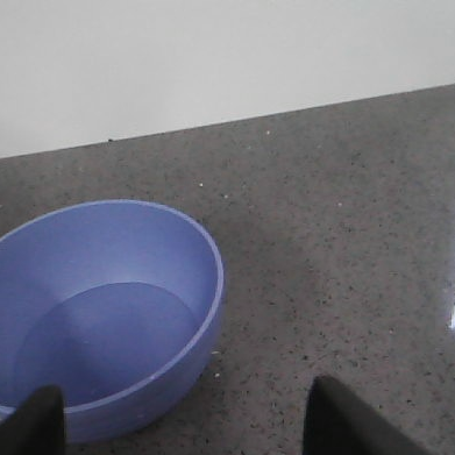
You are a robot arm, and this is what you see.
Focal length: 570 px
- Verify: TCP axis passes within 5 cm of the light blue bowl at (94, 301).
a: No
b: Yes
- a
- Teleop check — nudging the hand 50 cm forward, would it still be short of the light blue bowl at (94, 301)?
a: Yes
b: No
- b
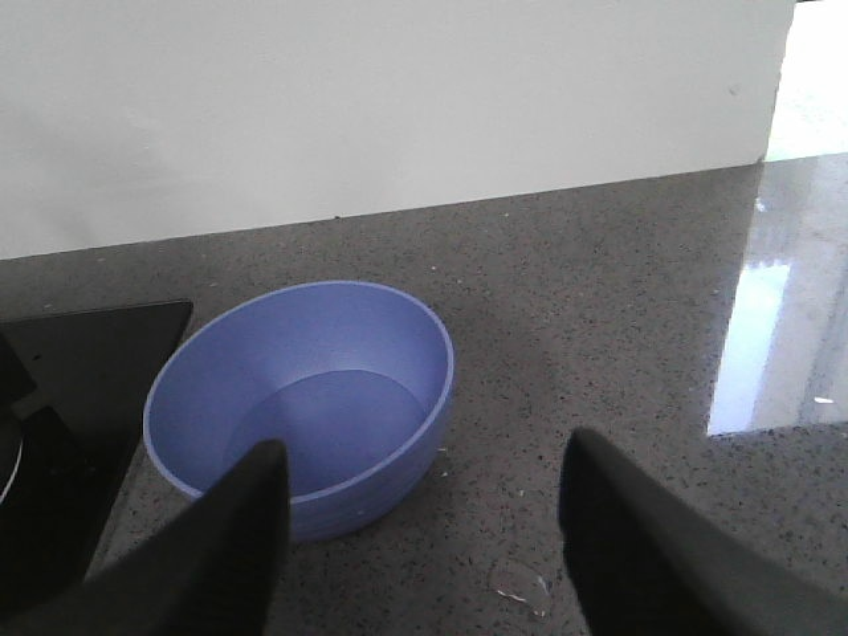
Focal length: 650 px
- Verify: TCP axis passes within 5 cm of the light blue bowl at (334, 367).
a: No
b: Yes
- a
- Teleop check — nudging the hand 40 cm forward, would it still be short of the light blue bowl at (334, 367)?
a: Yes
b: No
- b
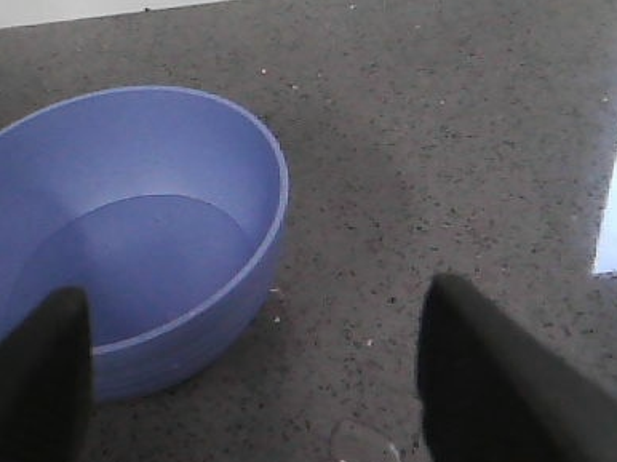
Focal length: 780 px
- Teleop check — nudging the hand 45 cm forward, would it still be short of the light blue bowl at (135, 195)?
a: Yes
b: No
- b
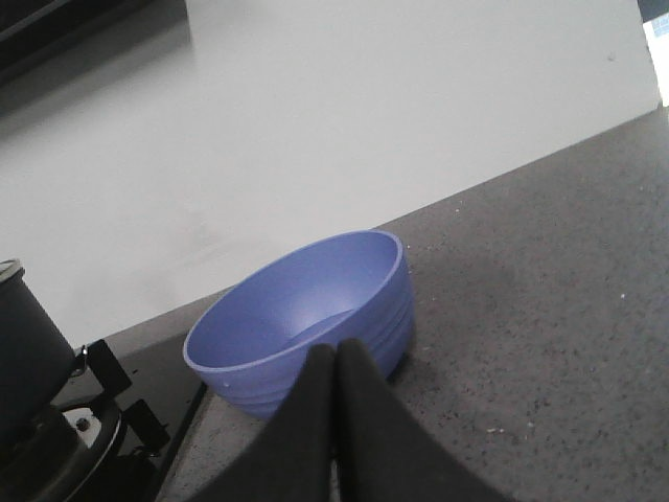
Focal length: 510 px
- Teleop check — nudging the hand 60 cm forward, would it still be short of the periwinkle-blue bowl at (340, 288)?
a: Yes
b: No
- b
